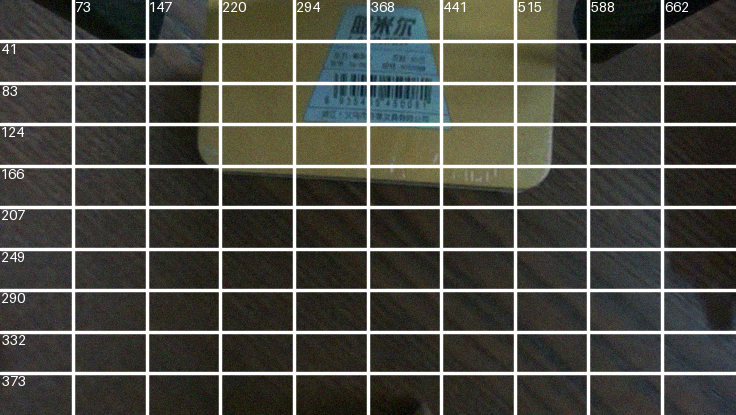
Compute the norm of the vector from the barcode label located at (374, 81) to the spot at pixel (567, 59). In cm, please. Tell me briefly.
Roughly 5.1cm in a straight line.
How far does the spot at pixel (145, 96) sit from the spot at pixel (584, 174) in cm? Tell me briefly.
That's roughly 11.3cm.
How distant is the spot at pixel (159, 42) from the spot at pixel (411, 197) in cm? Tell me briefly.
roughly 7.6cm
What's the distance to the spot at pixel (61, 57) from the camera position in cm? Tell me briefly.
Approximately 11.3cm.
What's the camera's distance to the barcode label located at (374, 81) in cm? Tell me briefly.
9.4cm or so.
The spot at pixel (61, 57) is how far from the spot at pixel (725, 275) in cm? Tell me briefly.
About 17.8cm.
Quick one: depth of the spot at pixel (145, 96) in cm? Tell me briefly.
Somewhere near 11.2cm.
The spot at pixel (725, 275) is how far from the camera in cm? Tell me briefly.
The spot at pixel (725, 275) sits about 10.6cm away.
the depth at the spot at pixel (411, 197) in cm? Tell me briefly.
10.9cm from the camera.
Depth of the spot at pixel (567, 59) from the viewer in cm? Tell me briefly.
About 10.7cm.
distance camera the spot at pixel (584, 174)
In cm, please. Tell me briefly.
10.7cm from the camera.
